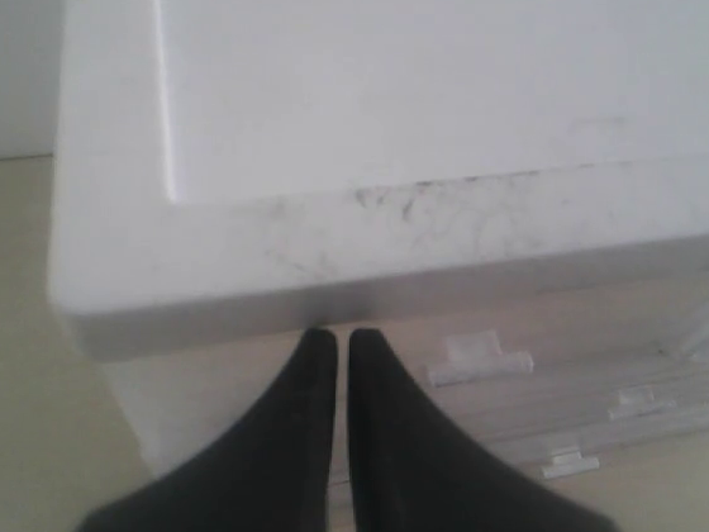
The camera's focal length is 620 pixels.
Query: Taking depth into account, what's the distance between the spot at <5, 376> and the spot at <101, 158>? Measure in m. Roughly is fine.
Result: 0.27
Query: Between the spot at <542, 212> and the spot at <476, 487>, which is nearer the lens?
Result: spot at <476, 487>
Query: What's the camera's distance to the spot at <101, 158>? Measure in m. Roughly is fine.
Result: 0.11
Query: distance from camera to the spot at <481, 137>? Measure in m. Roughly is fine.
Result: 0.13
